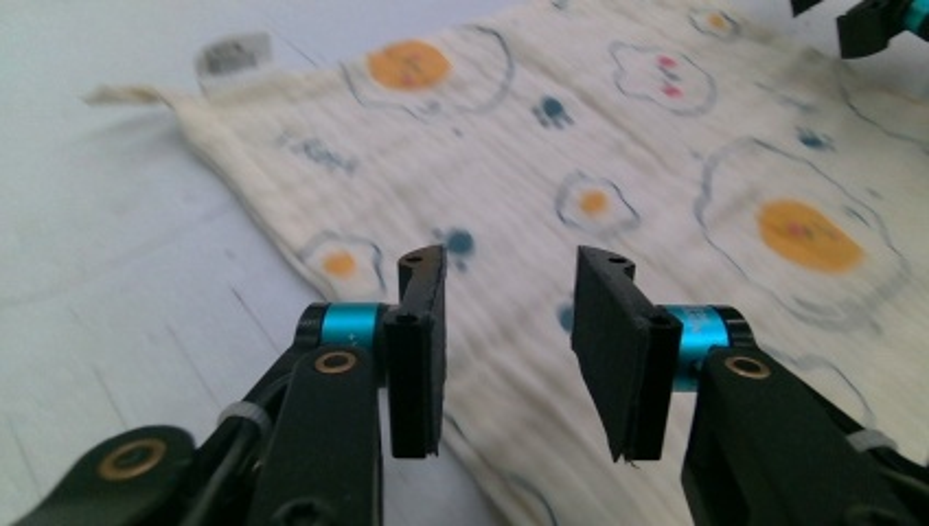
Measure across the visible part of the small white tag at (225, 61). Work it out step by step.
Physical size ≈ 3.2 cm
Edge pixels: (195, 70), (269, 50)
Apparent size = √((269 − 195)² + (70 − 50)²) = 77 px
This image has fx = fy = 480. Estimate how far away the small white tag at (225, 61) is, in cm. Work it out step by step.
Distance from the camera = focal length × physical size / apparent size = 480 × 3.2 / 77 = 19.9 cm
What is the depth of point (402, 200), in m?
0.169
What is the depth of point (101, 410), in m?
0.119
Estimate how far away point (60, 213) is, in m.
0.152
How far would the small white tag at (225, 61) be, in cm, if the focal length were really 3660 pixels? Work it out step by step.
Distance from the camera = focal length × physical size / apparent size = 3660 × 3.2 / 77 = 152.1 cm
